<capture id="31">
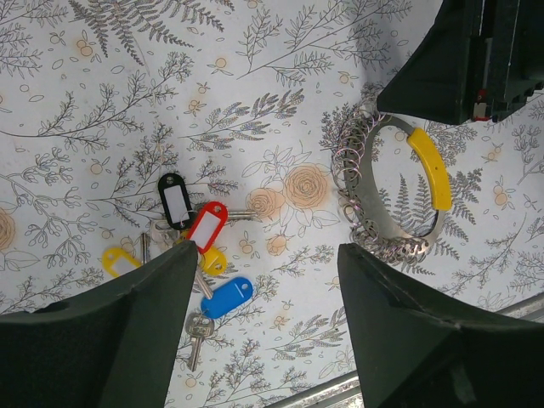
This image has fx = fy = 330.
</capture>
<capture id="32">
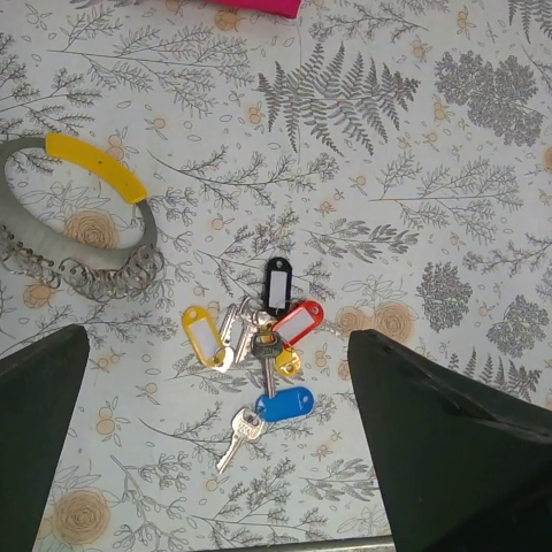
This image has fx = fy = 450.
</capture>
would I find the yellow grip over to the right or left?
left

